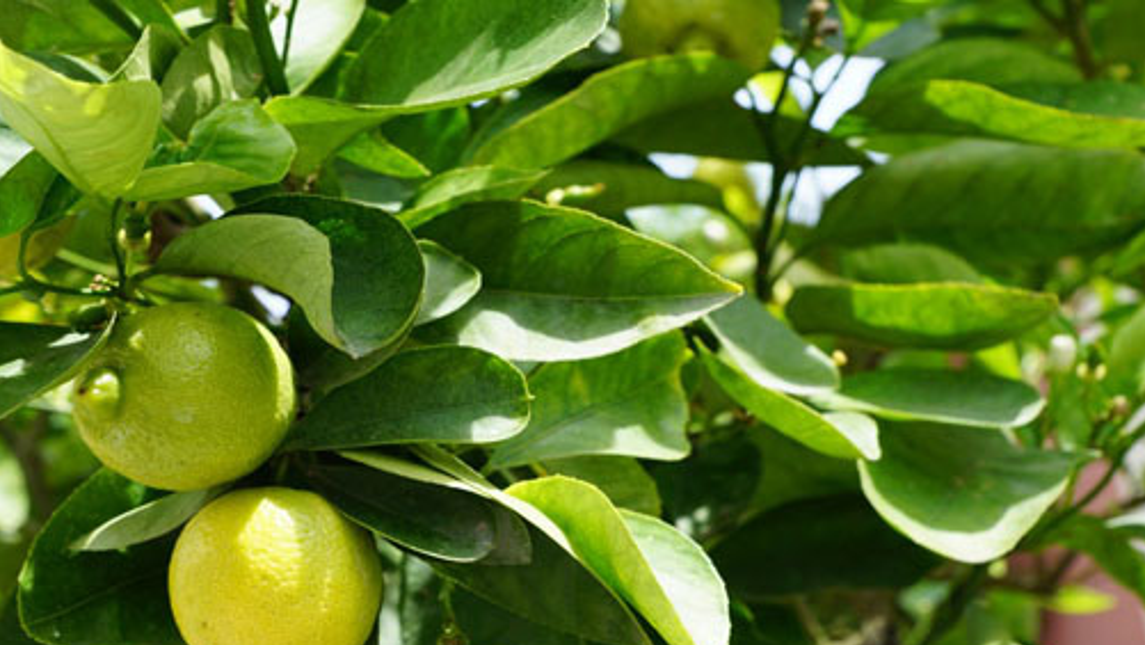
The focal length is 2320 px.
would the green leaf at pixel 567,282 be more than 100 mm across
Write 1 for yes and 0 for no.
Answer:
0
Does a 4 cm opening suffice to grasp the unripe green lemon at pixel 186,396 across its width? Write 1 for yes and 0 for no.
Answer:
0
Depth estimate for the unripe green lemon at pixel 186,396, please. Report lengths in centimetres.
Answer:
Estimated at 65.9 cm.
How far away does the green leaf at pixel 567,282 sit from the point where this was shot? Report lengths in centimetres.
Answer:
About 73.3 cm.
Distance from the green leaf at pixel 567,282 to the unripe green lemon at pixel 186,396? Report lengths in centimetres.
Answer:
About 14.1 cm.
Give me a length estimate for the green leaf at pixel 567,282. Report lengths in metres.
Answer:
About 0.099 m.
